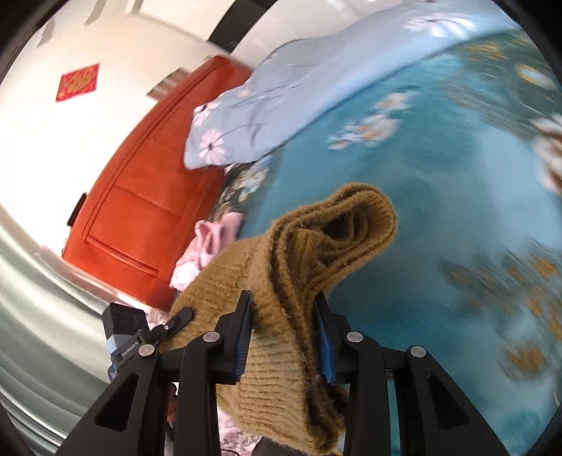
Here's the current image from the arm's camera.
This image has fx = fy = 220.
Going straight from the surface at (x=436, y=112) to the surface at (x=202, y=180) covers 97.9 cm.
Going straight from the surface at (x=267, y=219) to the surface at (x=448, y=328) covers 41.3 cm.
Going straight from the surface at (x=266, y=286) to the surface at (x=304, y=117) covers 59.5 cm.
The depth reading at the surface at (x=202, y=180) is 97.5 cm.
